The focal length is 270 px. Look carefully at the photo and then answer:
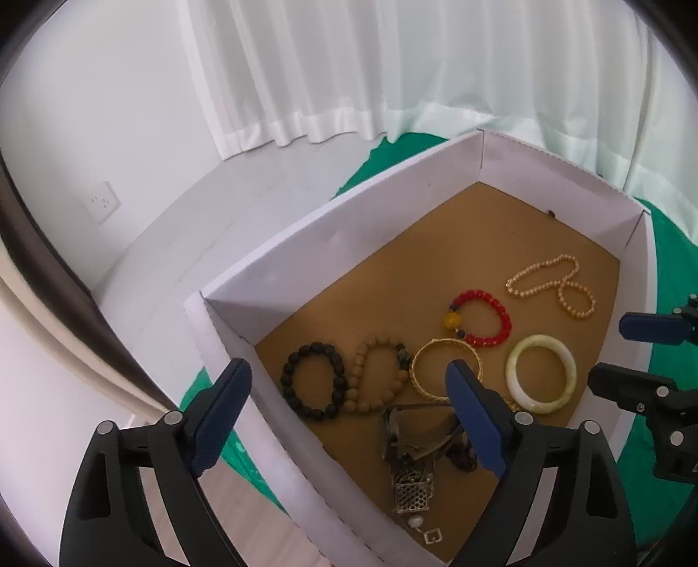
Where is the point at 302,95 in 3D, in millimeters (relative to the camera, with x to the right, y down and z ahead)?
(-120, -529, 588)

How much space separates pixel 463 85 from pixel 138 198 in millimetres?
888

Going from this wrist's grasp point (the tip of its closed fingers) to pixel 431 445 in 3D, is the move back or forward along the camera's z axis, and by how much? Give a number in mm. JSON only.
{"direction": "forward", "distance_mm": 48}

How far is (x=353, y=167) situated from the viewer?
0.536 m

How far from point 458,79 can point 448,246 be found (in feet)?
1.476

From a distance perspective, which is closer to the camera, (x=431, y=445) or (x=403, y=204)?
(x=431, y=445)

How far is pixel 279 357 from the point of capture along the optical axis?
0.267 metres

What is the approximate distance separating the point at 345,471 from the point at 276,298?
17.8 cm

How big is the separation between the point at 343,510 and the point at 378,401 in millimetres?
115

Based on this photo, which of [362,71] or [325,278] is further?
[362,71]

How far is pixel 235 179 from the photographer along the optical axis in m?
0.646

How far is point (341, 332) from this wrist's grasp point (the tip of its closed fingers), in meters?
0.142

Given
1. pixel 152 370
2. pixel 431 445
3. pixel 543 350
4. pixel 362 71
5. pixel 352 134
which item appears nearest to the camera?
pixel 431 445

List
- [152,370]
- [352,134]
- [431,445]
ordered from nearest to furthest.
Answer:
1. [431,445]
2. [152,370]
3. [352,134]

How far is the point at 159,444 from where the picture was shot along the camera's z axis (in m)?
0.053

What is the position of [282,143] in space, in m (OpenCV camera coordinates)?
(-0.193, -0.447, 0.723)

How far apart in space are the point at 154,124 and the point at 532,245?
0.942 meters

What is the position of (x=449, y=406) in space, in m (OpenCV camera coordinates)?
(0.088, 0.099, 0.201)

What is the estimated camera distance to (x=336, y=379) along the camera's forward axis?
232mm

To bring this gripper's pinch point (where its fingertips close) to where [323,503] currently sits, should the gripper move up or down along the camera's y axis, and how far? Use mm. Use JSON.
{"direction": "down", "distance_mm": 67}

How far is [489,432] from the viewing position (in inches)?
2.63

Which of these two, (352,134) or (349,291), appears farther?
(352,134)

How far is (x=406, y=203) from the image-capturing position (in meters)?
0.321

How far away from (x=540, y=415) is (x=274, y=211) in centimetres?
50.1

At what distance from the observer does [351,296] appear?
298 mm

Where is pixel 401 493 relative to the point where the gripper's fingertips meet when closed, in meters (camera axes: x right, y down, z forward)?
(0.041, 0.115, 0.023)

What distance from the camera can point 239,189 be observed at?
58.9 centimetres
